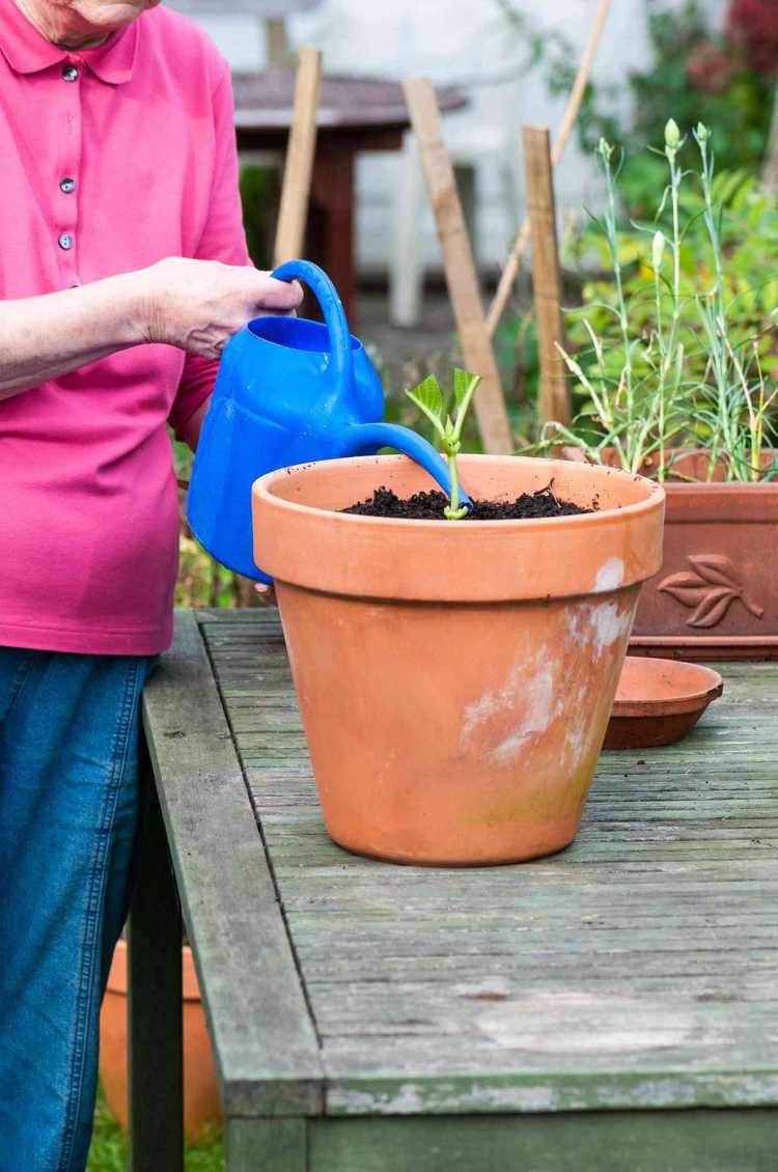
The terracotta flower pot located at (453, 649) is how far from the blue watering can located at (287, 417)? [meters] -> Best guess: 0.37 m.
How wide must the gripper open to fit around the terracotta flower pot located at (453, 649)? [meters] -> Probably around 0.28 m.
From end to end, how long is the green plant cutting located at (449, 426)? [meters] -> Roughly 0.11 m.
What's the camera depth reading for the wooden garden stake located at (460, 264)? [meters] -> Roughly 3.11 m.
